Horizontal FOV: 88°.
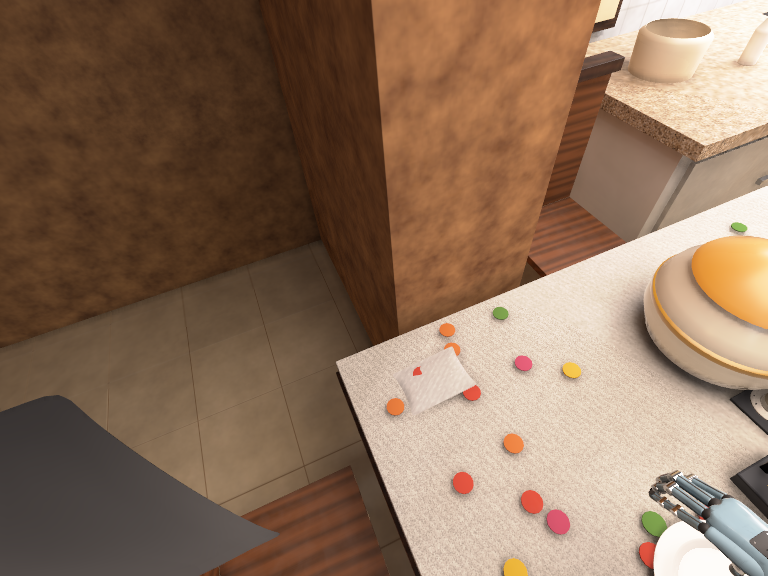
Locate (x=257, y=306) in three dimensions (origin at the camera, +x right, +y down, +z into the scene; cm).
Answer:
(-75.1, 11.0, 237.5)

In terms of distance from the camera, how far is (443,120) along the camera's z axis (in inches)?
33.96

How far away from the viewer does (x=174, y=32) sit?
1.635 meters

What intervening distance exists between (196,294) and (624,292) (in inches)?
89.31

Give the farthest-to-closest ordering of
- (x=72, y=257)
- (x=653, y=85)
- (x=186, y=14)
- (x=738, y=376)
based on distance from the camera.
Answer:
1. (x=72, y=257)
2. (x=653, y=85)
3. (x=186, y=14)
4. (x=738, y=376)

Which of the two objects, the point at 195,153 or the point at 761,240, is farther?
the point at 195,153

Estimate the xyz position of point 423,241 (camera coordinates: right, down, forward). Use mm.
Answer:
(110, -129, 1110)

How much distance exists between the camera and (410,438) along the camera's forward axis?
3.471 feet

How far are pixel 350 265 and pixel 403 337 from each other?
0.710m

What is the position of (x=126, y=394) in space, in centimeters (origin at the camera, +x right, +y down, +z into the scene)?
(-132.7, 54.9, 206.2)

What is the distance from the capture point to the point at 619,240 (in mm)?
1846

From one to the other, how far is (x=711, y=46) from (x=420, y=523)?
2.654 meters

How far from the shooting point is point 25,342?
91.74 inches

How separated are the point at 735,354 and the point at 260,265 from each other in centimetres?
234.0

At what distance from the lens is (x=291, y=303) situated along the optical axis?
237.1 centimetres

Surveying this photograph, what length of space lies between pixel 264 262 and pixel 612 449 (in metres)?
2.177

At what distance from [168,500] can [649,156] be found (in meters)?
2.113

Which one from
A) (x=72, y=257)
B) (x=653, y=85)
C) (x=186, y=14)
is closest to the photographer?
(x=186, y=14)

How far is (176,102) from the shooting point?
5.940 feet

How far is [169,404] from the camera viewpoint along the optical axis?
2008mm

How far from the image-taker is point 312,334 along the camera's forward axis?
2217 mm

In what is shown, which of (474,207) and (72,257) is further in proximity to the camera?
(72,257)

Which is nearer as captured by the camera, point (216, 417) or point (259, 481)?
point (259, 481)
